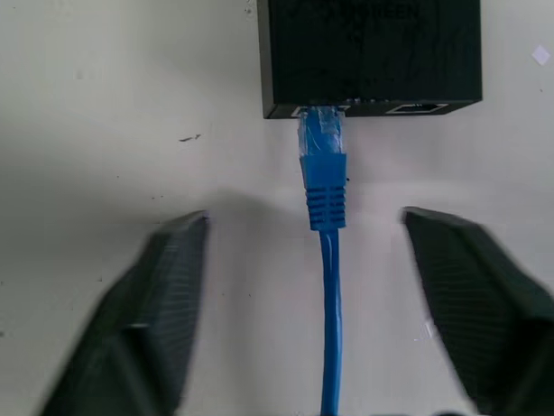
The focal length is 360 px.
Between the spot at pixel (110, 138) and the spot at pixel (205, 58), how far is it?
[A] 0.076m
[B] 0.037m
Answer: B
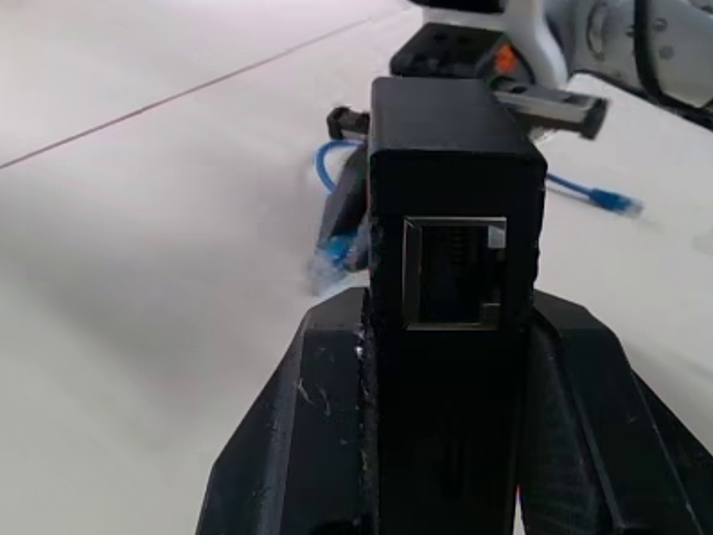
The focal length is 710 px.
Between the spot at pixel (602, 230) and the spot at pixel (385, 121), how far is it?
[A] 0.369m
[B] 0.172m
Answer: A
